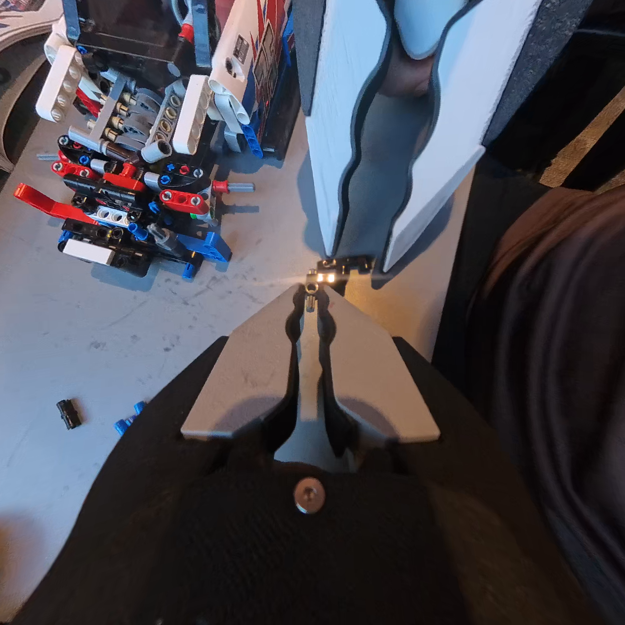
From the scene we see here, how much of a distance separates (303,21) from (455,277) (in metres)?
0.21

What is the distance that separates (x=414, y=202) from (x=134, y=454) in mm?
129

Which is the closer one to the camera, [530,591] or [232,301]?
[530,591]

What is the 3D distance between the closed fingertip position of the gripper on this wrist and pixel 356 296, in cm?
2.7

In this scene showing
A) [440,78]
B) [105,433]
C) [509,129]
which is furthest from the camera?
[509,129]

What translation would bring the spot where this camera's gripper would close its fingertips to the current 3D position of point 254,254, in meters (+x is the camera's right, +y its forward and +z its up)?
(-0.035, 0.008, 0.020)

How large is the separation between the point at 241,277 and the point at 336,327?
8.2cm

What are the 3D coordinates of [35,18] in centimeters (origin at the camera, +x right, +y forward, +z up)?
(-18.6, 17.6, 19.8)

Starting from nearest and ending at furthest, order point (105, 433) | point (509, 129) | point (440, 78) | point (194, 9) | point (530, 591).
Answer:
1. point (530, 591)
2. point (440, 78)
3. point (194, 9)
4. point (105, 433)
5. point (509, 129)

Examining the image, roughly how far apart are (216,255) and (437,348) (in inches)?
7.47

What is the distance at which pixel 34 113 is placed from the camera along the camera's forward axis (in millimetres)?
181

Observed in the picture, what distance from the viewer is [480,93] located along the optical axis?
0.09 metres

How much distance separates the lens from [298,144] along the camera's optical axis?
0.17m

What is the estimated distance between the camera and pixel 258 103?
0.15 m

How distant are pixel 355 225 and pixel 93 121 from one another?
150 mm

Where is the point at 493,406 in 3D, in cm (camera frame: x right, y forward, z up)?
(12.8, 18.5, -6.6)

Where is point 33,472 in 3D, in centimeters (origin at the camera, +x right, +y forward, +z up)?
(-14.8, 13.9, -8.5)

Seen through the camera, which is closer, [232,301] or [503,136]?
[232,301]

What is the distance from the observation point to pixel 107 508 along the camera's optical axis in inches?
2.02

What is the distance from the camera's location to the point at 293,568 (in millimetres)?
41

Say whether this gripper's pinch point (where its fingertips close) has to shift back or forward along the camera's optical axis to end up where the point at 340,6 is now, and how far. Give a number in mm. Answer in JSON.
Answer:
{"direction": "back", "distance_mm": 58}

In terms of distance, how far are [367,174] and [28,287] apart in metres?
0.22

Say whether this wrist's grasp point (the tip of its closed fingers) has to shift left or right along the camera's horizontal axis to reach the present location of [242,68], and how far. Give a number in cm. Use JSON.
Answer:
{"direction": "left", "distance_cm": 3.5}

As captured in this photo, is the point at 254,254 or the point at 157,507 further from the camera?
the point at 254,254

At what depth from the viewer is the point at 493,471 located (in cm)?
5.7

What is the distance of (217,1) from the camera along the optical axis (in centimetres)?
14.4

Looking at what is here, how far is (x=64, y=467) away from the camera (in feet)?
0.46
